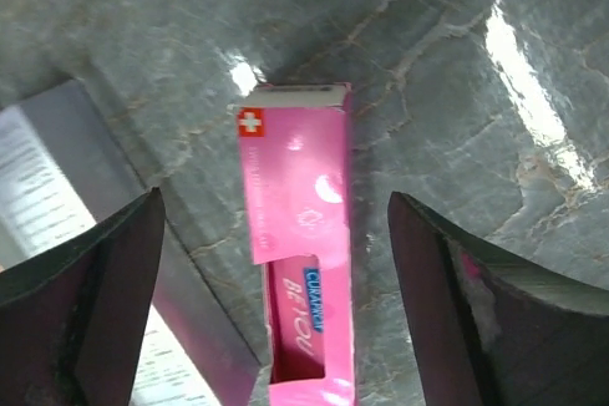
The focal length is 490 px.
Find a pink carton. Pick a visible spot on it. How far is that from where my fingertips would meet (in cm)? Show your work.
Where the fingertips would meet: at (275, 203), depth: about 14.9 cm
Pink carton: at (293, 127), depth: about 16.0 cm
Forward = object depth - fingertip depth = 16.0 - 14.9 = 1.1 cm
Right of the fingertips: about 0.6 cm
Down from the fingertips: about -2.3 cm
Distance = sqrt(forward^2 + right^2 + down^2) = sqrt(1.1^2 + 0.6^2 + (-2.3)^2) = 2.6 cm
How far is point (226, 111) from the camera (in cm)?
20.2
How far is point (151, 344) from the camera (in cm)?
20.5
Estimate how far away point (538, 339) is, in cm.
6.3
